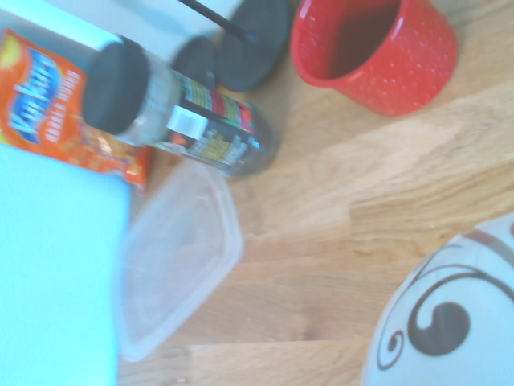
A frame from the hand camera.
Q1. I'm about to grab the spice jar at (177, 112). How wide is it (mm)? Use a full sentence.
A1. The spice jar at (177, 112) is approximately 61 mm in width.

Q2. Give me a length estimate for the spice jar at (177, 112). In mm, please. Use a full sentence.
A2. The physical length of the spice jar at (177, 112) comes to roughly 171 mm.

Q3. For this image, determine the depth of the orange snack bag at (63, 121). In mm, please. Use a full sentence.
A3. The orange snack bag at (63, 121) is at a depth of 590 mm.

